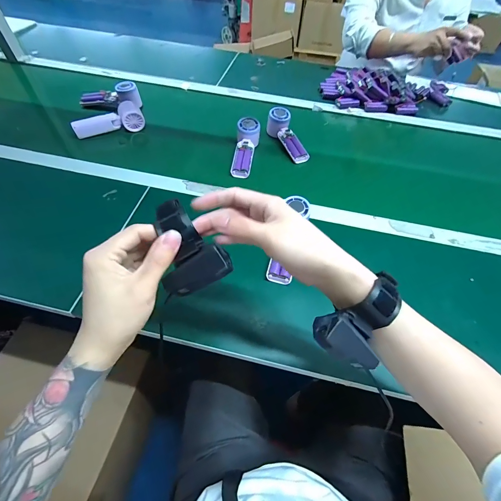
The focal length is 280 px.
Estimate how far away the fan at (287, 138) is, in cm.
71.0
